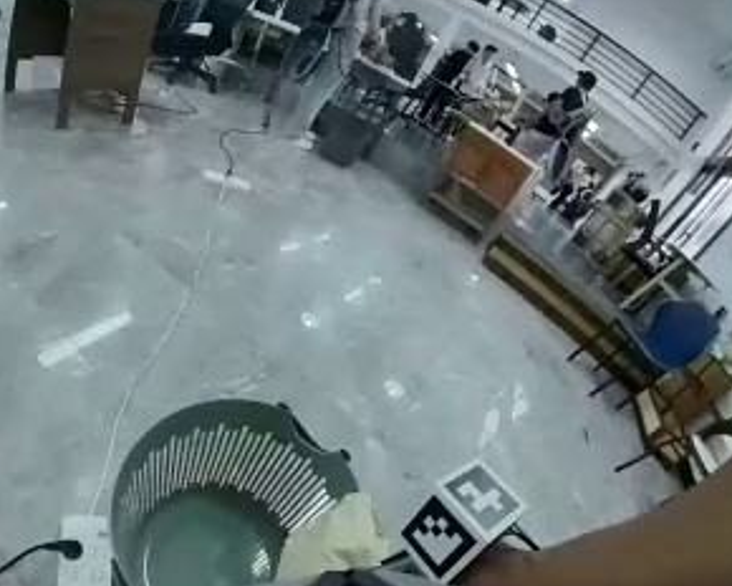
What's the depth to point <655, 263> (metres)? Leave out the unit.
3.076
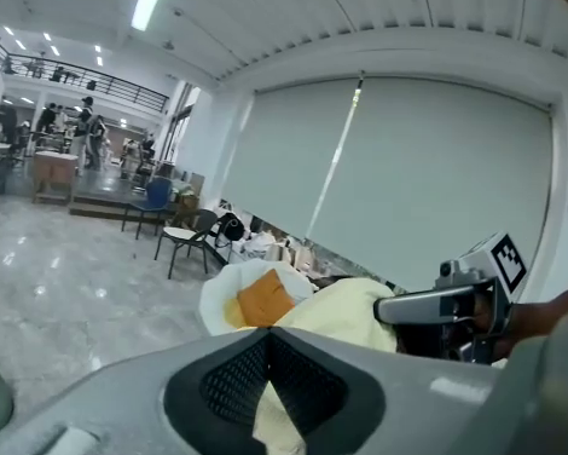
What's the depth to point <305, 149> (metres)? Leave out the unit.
1.857
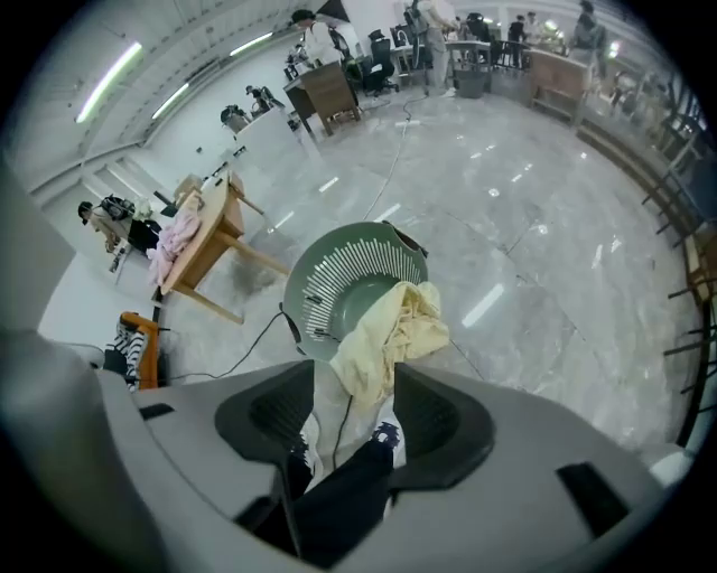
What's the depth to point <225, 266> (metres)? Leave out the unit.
1.186
